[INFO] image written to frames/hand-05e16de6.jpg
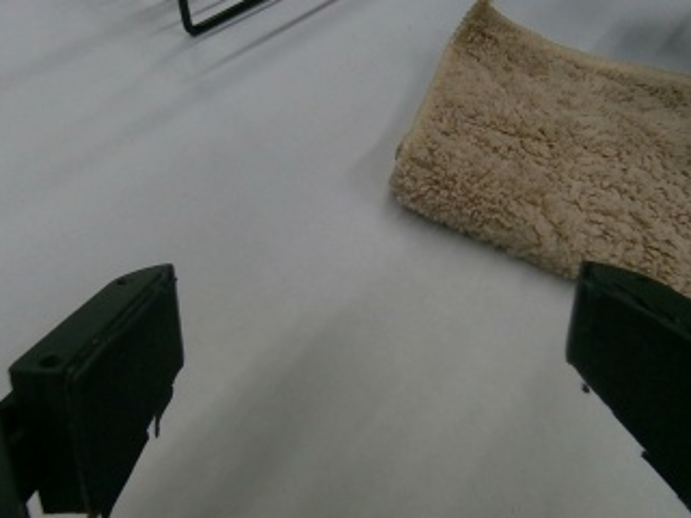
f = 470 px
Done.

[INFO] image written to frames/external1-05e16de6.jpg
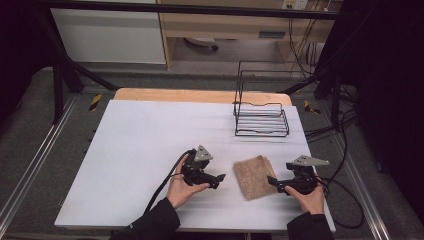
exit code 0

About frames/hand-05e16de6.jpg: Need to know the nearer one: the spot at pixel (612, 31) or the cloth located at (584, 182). cloth located at (584, 182)
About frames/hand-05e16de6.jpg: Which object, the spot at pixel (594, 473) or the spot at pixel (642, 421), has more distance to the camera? spot at pixel (594, 473)
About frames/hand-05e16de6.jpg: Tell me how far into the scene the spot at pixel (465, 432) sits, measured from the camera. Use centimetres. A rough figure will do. 14
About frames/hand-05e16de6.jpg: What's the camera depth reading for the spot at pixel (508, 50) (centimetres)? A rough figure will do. 21
